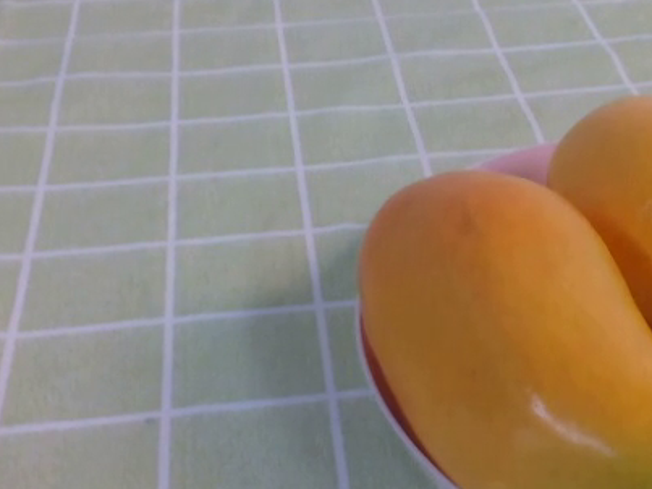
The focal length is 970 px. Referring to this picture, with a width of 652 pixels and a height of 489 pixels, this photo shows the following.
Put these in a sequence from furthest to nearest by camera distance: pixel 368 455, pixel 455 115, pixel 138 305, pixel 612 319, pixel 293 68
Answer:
pixel 293 68 → pixel 455 115 → pixel 138 305 → pixel 368 455 → pixel 612 319

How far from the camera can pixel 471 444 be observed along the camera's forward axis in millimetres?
211

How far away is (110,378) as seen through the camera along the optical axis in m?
0.294

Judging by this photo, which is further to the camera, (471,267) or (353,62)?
(353,62)

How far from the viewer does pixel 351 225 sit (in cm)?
34.7

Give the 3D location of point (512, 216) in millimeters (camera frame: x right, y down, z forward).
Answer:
(46, -7, 238)

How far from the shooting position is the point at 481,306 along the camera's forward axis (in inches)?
8.59

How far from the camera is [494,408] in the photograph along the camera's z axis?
206mm

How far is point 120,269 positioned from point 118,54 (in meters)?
0.151

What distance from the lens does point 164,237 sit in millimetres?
347

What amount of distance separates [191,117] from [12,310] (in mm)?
123

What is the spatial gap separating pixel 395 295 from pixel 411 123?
170 millimetres

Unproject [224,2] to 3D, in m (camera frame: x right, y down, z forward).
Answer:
(-0.049, -0.117, 0.487)

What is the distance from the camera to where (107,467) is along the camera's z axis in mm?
268

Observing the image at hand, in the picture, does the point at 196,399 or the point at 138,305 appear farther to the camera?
the point at 138,305

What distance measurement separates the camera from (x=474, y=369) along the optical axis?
0.212 m

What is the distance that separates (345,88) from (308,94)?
0.016m

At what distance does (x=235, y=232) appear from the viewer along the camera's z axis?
0.347m

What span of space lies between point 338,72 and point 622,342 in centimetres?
24.9

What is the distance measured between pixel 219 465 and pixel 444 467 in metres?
0.070

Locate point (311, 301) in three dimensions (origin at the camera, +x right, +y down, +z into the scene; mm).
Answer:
(-5, 19, 317)

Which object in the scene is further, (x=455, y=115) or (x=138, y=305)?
(x=455, y=115)

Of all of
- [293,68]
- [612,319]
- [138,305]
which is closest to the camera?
[612,319]
